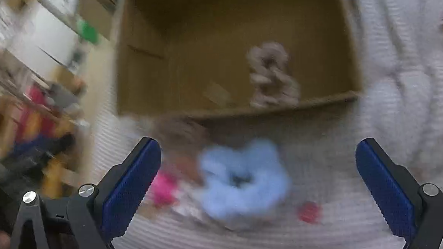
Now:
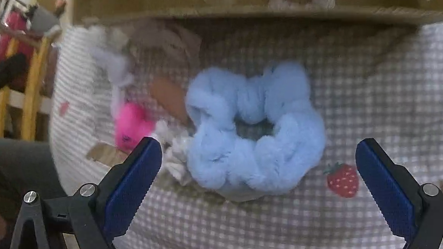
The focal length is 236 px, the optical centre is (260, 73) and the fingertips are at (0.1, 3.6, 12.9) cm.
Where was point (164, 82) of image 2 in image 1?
[185, 157]
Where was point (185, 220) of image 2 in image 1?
[203, 248]
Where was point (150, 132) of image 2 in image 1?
[176, 190]
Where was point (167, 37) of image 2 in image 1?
[184, 127]
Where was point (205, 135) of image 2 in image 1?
[213, 187]
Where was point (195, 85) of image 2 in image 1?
[205, 157]
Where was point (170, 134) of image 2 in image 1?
[191, 191]
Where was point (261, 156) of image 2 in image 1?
[247, 196]
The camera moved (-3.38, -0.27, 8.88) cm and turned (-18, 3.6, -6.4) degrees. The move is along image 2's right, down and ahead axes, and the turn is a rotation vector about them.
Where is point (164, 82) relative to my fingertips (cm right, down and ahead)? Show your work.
Match in image 1: (185, 157)
Lens distortion: too large to triangulate
Depth by eye ≈ 19.7 cm
Right of the camera ≈ -8.4 cm
Down from the camera ≈ 0.8 cm
From the fingertips = (right, down, depth) − fingertips = (-8.4, 0.8, 19.7) − (0.1, 3.6, 12.9) = (-8.5, -2.8, 6.8) cm
Between the fingers? no
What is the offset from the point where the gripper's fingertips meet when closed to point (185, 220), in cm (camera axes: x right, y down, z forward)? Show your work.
Match in image 1: (203, 248)
Lens distortion: too large to triangulate
Depth by eye ≈ 15.1 cm
Right of the camera ≈ -5.8 cm
Down from the camera ≈ 11.4 cm
From the fingertips = (right, down, depth) − fingertips = (-5.8, 11.4, 15.1) − (0.1, 3.6, 12.9) = (-5.9, 7.8, 2.2) cm
Between the fingers? no
